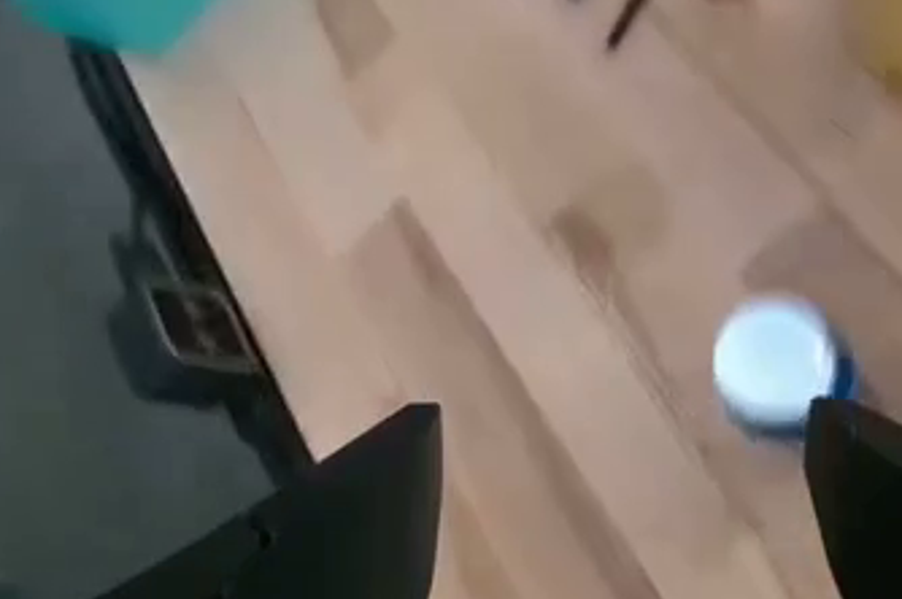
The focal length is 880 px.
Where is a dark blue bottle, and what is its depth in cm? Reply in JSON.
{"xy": [781, 368], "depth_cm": 20.5}
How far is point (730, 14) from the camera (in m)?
0.338
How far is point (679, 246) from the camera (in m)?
0.325
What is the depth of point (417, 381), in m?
0.360
